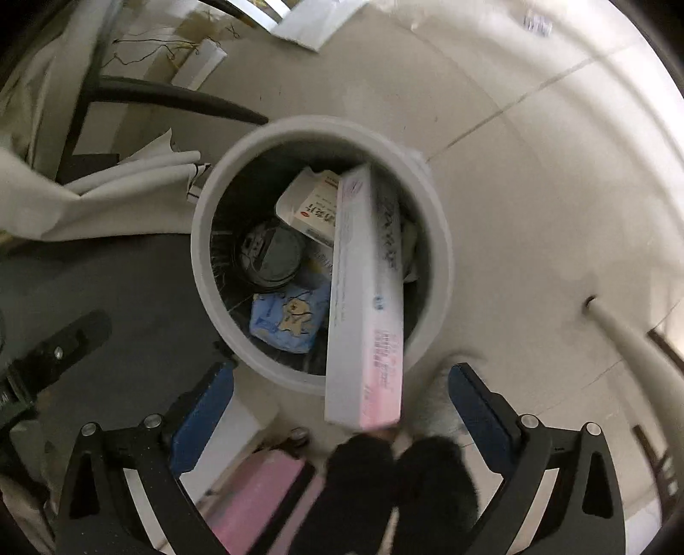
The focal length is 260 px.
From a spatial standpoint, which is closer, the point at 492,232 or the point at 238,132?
the point at 492,232

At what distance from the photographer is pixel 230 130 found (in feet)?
1.46

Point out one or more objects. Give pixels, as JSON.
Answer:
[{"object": "bin", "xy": [436, 221]}]

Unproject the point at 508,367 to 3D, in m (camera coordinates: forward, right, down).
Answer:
(0.405, 0.319, 0.150)

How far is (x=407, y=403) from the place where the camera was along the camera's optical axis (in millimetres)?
474

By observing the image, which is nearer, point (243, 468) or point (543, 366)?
point (543, 366)

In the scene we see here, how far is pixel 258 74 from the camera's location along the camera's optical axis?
38.6cm

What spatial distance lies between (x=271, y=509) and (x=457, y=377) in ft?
1.98

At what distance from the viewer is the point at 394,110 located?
0.35 meters

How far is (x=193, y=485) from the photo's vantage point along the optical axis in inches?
13.97

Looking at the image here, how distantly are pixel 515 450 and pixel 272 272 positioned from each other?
0.23 meters

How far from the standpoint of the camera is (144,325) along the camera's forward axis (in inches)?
13.38

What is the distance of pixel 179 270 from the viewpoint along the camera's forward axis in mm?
427

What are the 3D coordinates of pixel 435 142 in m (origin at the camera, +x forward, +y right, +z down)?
(0.345, 0.150, -0.227)

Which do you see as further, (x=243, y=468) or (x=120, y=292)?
(x=243, y=468)

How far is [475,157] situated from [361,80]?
0.23 metres

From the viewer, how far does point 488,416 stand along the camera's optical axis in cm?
7.3

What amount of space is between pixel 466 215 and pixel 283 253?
29.1cm
